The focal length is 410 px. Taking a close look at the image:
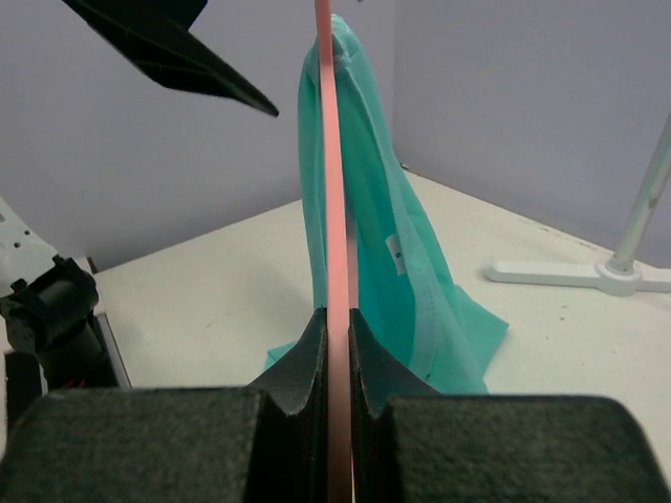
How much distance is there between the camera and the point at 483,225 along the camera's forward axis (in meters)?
0.76

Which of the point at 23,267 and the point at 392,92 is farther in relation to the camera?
the point at 392,92

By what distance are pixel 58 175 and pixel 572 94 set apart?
2.806 ft

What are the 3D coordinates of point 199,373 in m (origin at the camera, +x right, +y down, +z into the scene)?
(-0.179, 0.143, 0.509)

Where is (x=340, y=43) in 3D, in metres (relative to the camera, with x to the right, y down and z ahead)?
(-0.002, -0.106, 0.202)

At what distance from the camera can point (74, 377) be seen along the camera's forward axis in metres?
0.48

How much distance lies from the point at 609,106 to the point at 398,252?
61.2 cm

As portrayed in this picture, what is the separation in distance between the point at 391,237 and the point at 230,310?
1.449 ft

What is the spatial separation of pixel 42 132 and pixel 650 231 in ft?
3.18

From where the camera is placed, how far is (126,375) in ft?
1.69

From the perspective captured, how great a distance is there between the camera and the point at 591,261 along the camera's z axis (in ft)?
2.12

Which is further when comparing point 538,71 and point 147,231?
point 147,231

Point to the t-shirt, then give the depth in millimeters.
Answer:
(377, 241), 224 millimeters

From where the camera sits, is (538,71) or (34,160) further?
(538,71)

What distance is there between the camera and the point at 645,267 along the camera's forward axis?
592 millimetres

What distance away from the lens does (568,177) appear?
72.7 centimetres

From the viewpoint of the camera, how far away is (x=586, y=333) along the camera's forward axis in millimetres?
520

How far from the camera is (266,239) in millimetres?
773
